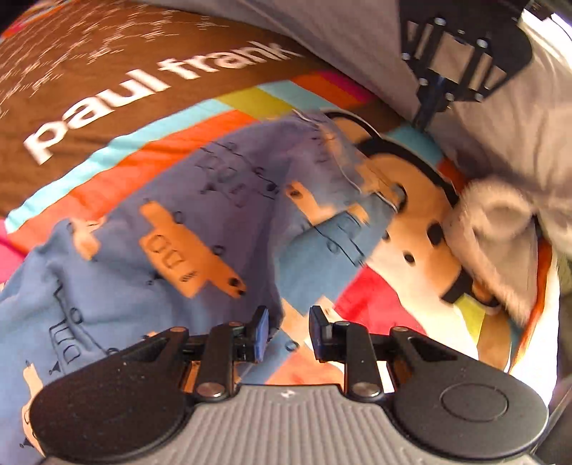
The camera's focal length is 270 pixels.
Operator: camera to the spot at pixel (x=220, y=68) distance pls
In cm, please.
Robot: Approximately 28 cm.
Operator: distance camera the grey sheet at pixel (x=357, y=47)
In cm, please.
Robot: Close to 29 cm.
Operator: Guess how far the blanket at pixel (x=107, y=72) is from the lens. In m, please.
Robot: 0.23 m.
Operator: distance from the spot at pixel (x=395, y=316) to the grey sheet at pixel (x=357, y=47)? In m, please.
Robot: About 0.36 m, straight-line.
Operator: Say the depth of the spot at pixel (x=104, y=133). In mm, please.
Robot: About 197 mm.
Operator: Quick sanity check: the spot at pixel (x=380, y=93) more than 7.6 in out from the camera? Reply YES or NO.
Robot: YES
